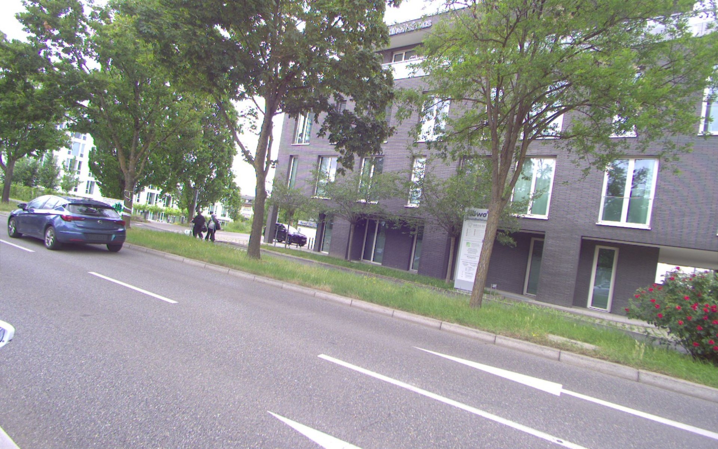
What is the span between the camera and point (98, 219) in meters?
9.93

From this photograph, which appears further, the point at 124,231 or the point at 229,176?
the point at 229,176

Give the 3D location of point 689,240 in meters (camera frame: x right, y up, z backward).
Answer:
(11.75, -0.18, -13.21)

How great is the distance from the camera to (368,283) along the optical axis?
10650 millimetres

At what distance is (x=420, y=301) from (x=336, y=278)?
116 inches

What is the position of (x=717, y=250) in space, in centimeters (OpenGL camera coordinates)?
(1232, -53, -1275)

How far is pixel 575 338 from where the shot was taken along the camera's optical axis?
7087 mm

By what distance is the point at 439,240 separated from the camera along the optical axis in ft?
61.4

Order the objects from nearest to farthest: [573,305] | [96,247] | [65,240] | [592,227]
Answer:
[65,240]
[96,247]
[592,227]
[573,305]

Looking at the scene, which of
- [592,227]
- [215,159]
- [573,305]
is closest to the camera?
[592,227]

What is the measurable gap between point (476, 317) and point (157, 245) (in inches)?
420

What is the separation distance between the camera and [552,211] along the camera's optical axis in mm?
15823

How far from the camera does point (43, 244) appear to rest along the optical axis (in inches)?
428

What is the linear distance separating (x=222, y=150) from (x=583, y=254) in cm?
3080

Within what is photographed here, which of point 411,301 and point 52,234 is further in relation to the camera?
point 52,234

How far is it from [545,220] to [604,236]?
224cm

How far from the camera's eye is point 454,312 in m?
7.42

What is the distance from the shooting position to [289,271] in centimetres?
1028

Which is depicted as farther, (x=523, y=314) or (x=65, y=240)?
(x=65, y=240)

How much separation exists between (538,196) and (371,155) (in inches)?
282

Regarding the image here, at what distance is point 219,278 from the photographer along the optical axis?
923cm

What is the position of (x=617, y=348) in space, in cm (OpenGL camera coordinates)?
(451, -192, -648)

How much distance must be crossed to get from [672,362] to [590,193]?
10.9 metres
